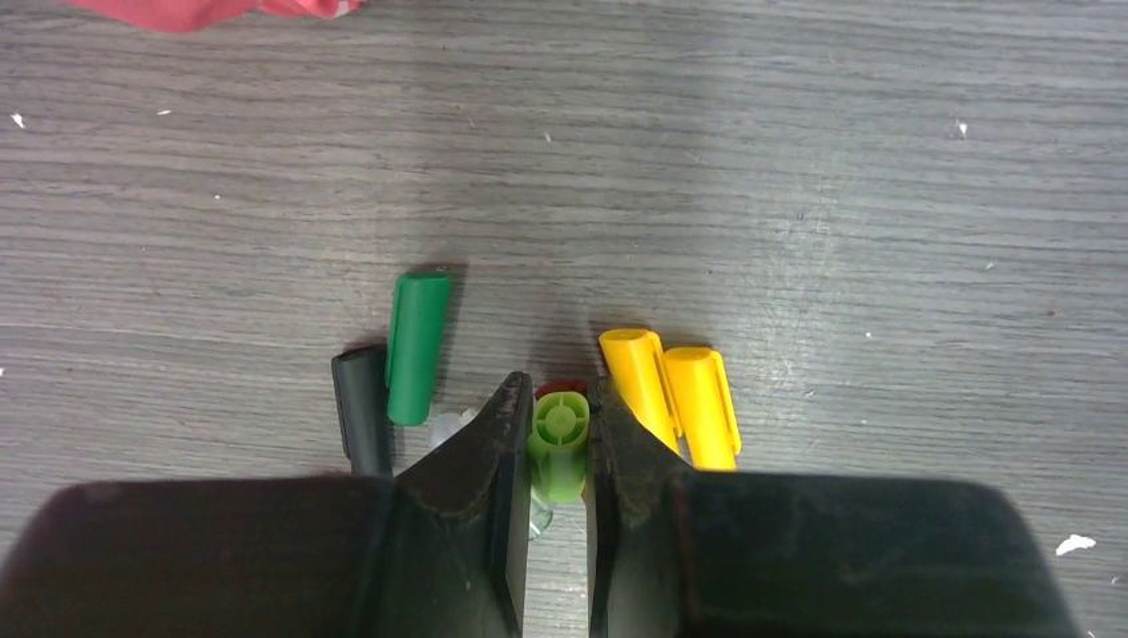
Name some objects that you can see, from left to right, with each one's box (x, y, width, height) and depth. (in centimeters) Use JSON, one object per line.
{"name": "black marker cap", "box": [331, 344, 61, 133], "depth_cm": 14.9}
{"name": "green marker cap", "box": [386, 274, 65, 151], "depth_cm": 14.2}
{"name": "yellow marker cap", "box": [599, 328, 82, 125], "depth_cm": 14.2}
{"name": "yellow marker cap", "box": [662, 347, 79, 124], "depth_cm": 14.6}

